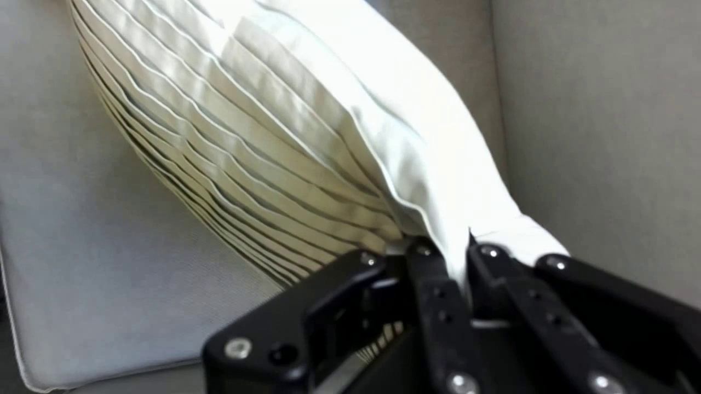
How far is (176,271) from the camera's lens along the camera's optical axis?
1.559 ft

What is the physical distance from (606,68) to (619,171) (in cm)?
7.6

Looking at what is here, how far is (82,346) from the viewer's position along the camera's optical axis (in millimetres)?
478

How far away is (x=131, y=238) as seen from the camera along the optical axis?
18.37 inches

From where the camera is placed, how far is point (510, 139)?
0.450 meters

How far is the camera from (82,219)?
0.462 meters

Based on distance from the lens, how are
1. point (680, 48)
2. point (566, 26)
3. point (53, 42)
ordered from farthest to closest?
point (53, 42)
point (566, 26)
point (680, 48)

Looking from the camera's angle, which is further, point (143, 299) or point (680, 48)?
point (143, 299)

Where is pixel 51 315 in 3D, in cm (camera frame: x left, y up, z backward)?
(35.5, -14.0, -47.4)

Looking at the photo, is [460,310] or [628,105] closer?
[460,310]

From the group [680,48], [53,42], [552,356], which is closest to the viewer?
[552,356]

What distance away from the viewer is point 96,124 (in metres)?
0.451

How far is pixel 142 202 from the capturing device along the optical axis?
46.3 centimetres

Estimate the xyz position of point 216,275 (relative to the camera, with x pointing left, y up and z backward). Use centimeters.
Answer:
(16.3, -9.4, -48.0)

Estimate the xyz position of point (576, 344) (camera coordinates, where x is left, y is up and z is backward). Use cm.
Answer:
(-4.3, -2.9, -7.8)

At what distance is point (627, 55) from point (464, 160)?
212 mm

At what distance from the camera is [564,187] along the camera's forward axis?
1.201 ft

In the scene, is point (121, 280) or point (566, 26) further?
point (121, 280)

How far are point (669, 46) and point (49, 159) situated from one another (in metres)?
0.579

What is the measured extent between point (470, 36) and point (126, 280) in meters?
0.491

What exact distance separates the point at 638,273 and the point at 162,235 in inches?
18.39

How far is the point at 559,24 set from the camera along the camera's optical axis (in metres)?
0.336

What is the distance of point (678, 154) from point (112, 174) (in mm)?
520
